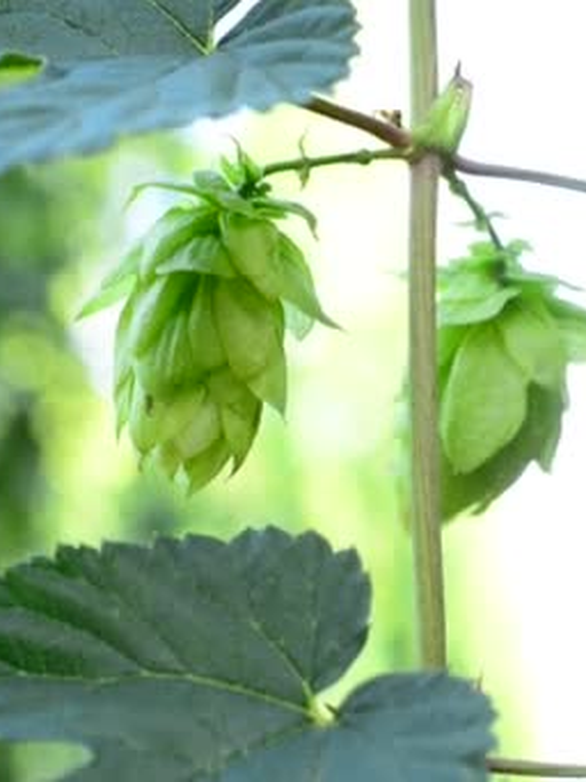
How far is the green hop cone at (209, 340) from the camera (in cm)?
50.6
